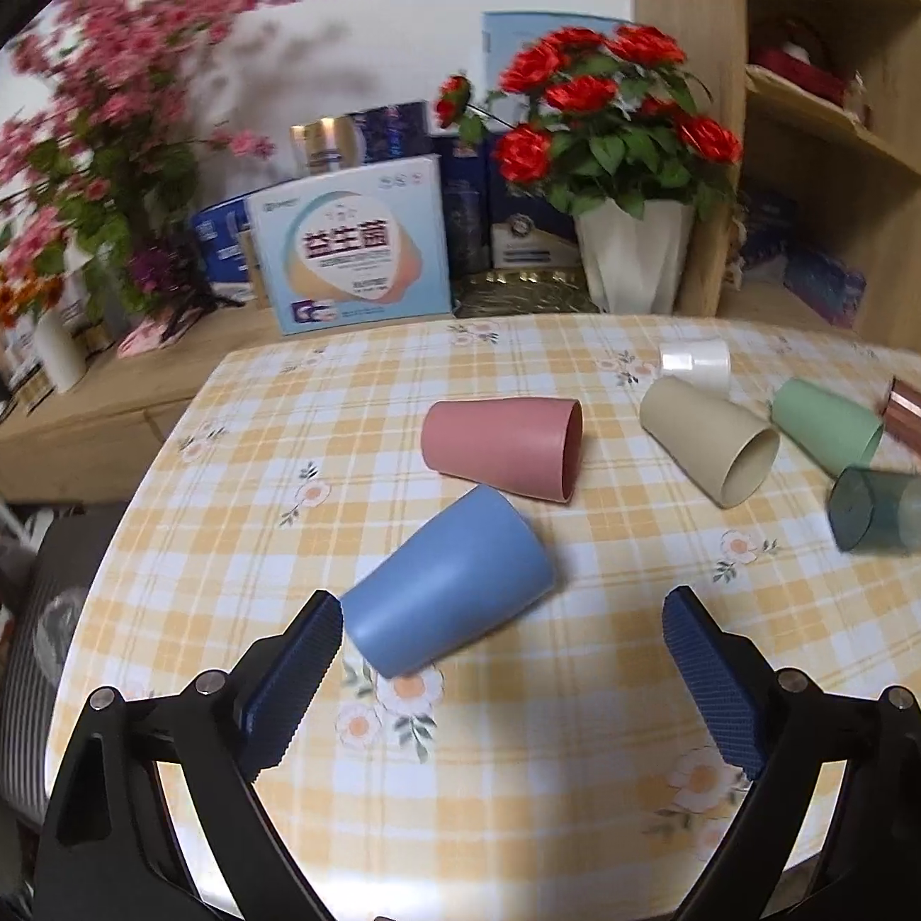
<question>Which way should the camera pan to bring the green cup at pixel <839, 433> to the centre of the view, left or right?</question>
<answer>right</answer>
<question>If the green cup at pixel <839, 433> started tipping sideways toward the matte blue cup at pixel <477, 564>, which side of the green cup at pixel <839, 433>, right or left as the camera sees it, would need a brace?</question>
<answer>left</answer>
